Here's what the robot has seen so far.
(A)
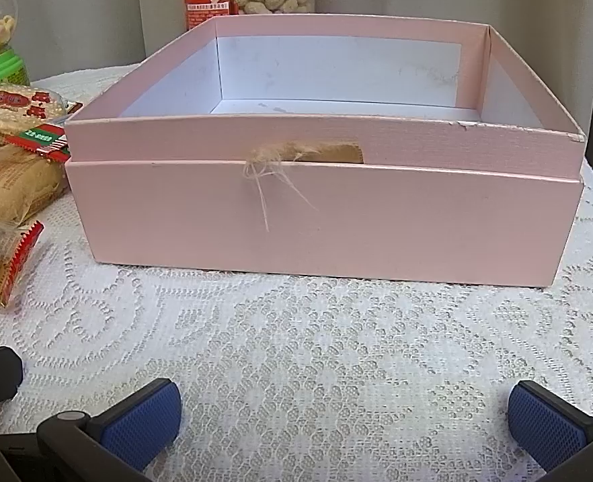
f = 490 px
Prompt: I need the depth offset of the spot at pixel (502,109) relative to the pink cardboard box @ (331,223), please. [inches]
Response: 3.2in

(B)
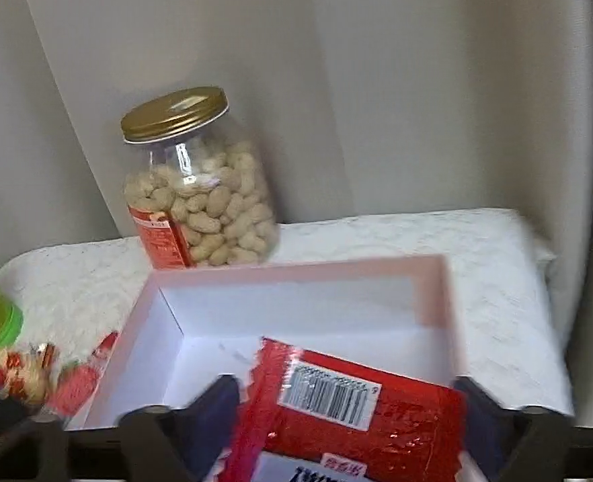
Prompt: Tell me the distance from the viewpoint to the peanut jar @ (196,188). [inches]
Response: 14.7in

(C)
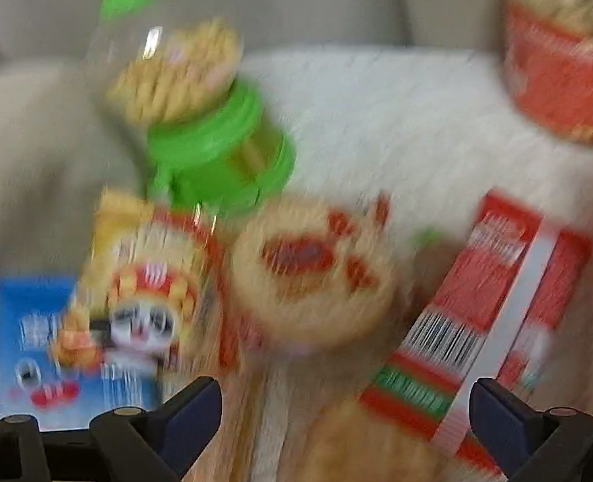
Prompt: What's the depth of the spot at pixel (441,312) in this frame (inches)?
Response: 8.5in

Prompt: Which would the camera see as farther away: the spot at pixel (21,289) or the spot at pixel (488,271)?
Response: The spot at pixel (21,289)

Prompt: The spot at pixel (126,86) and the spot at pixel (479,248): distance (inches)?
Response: 7.8in

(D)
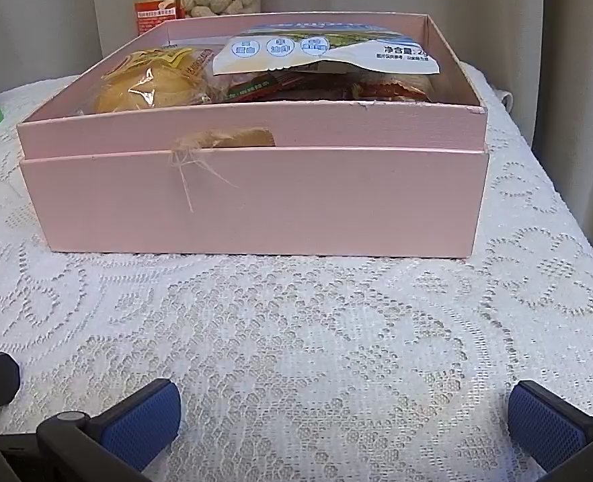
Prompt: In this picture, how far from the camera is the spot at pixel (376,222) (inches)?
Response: 7.9in

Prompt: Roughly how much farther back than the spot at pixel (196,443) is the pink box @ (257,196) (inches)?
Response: 2.2in

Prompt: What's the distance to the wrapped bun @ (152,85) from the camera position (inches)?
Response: 8.3in

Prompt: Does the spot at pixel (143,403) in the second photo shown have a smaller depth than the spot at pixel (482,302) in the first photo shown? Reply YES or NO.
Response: NO

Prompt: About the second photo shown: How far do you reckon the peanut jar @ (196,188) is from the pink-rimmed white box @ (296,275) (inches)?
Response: 4.5in

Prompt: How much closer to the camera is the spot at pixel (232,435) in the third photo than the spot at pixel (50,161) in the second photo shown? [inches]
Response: 10.4in

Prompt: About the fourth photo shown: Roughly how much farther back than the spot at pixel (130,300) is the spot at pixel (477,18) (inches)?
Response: 9.8in

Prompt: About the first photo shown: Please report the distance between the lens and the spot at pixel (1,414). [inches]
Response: 5.5in

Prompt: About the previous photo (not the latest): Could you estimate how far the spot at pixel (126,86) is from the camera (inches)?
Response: 9.8in

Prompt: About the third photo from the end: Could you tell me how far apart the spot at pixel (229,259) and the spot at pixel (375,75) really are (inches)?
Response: 7.1in

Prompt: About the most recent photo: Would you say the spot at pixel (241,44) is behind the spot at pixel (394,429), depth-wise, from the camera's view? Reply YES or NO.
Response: YES

